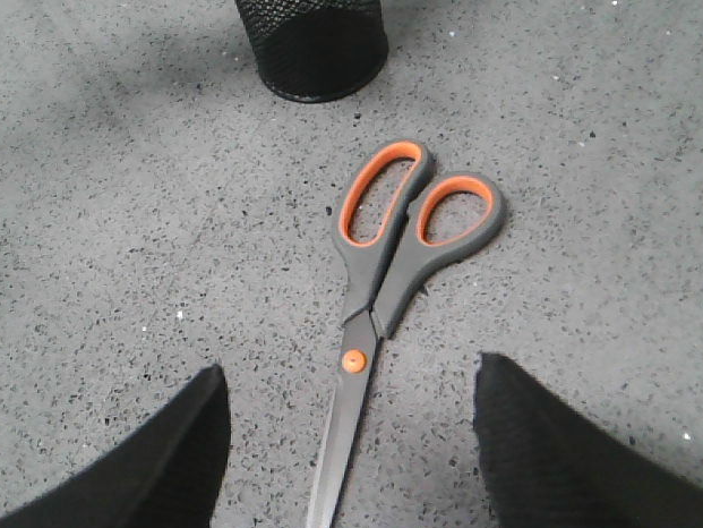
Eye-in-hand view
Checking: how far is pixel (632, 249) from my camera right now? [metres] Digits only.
0.248
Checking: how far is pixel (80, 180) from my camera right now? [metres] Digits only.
0.327
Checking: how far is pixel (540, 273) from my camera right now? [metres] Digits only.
0.249
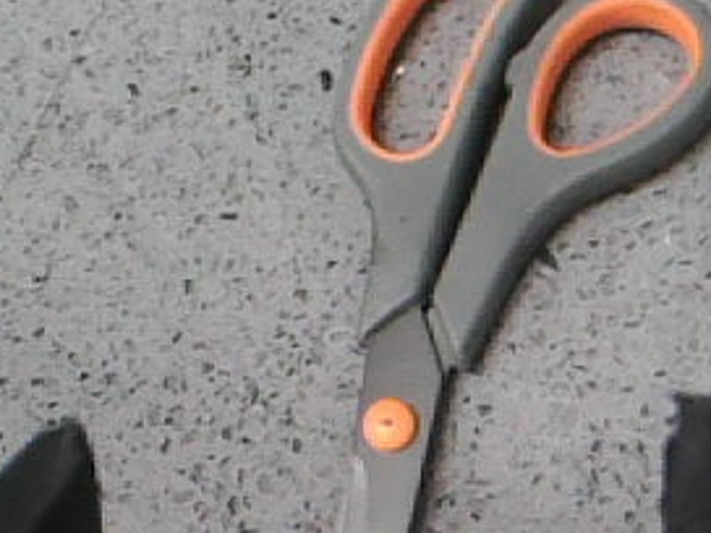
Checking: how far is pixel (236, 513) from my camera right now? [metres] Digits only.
0.245
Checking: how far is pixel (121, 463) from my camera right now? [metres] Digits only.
0.255
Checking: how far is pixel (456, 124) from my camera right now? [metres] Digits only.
0.260
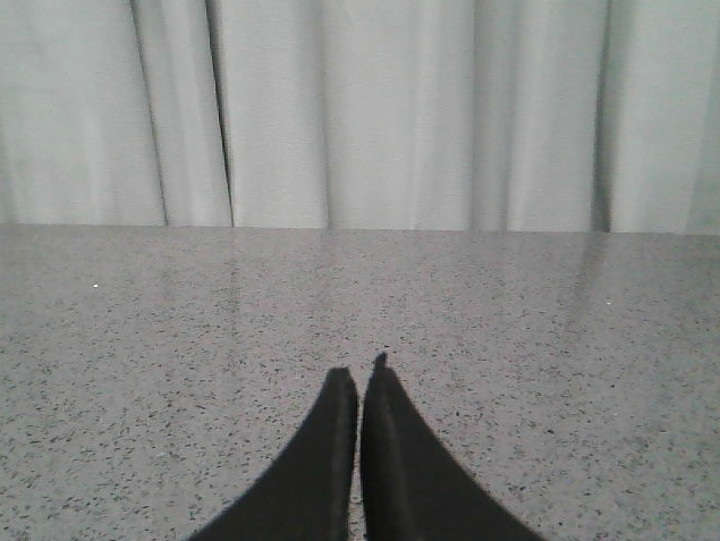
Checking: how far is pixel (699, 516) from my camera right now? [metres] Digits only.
0.232
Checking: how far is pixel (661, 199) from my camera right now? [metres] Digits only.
0.609
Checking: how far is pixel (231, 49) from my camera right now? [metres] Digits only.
0.552
